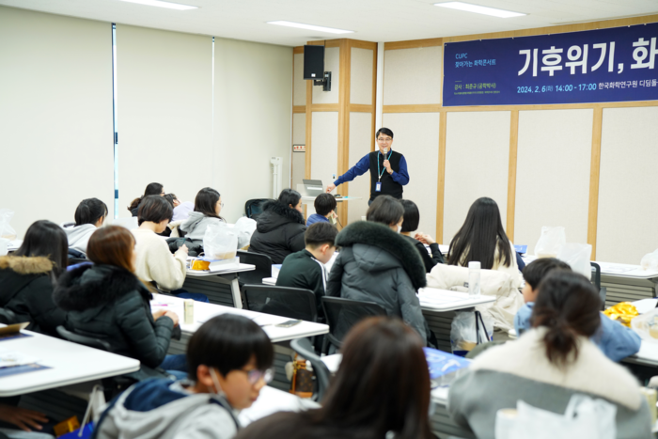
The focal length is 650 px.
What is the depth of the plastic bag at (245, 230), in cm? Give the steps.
Opposite edges: (245, 216), (245, 247)
Physical span: about 30.0 cm
Span in pixels = 247 - 216 = 31 px
Depth = focal length * physical span / span in pixels = 650 * 30.0 / 31 = 629.0 cm
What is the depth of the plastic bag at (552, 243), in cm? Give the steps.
Opposite edges: (550, 226), (550, 256)
Physical span: about 23.3 cm
Span in pixels = 256 - 226 = 30 px
Depth = focal length * physical span / span in pixels = 650 * 23.3 / 30 = 504.8 cm
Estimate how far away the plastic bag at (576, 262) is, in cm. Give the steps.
Opposite edges: (589, 244), (589, 280)
Physical span: about 23.2 cm
Span in pixels = 280 - 244 = 36 px
Depth = focal length * physical span / span in pixels = 650 * 23.2 / 36 = 418.9 cm
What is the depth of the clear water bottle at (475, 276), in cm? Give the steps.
Opposite edges: (474, 261), (474, 295)
Physical span: about 20.2 cm
Span in pixels = 295 - 261 = 34 px
Depth = focal length * physical span / span in pixels = 650 * 20.2 / 34 = 386.2 cm
